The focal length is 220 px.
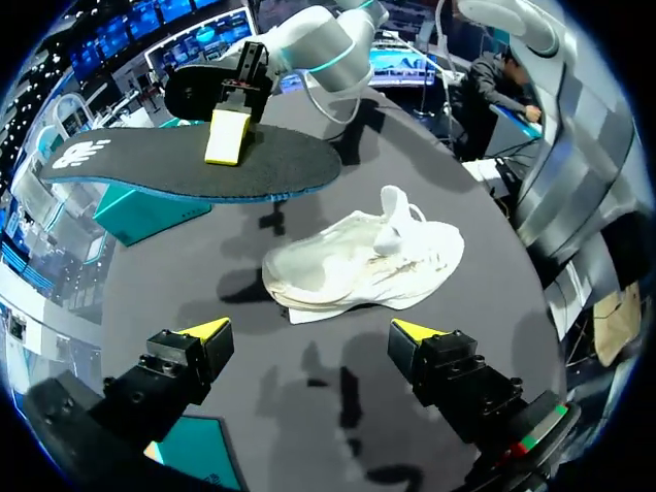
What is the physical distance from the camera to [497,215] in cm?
36.0

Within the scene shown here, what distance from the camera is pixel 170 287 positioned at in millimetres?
335

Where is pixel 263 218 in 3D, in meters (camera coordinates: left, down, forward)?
(0.121, -0.053, 0.397)

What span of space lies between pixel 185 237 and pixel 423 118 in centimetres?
242.3

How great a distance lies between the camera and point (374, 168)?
44.5 cm

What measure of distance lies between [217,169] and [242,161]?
0.063 ft

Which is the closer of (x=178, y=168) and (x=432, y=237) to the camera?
(x=178, y=168)

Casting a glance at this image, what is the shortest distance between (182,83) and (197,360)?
8.99 inches

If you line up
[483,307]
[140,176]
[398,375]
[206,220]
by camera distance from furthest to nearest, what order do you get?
[206,220], [483,307], [398,375], [140,176]

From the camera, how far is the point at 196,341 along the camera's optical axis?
0.064 m

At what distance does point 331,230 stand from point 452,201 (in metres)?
0.288

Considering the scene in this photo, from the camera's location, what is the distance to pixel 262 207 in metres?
0.412

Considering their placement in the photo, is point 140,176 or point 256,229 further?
point 256,229

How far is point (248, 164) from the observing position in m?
0.125

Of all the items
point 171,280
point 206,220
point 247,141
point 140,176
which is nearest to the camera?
point 140,176

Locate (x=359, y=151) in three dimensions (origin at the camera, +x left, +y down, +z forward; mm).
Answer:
(-76, -225, 482)

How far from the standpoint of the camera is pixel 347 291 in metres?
0.230

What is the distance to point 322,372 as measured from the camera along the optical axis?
0.257 m

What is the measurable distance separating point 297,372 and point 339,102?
0.788 metres

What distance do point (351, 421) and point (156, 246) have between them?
1.687ft

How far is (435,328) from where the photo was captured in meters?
0.272

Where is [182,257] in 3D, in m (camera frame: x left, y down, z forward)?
(0.292, 0.023, 0.368)

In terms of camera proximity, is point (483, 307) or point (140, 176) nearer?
point (140, 176)
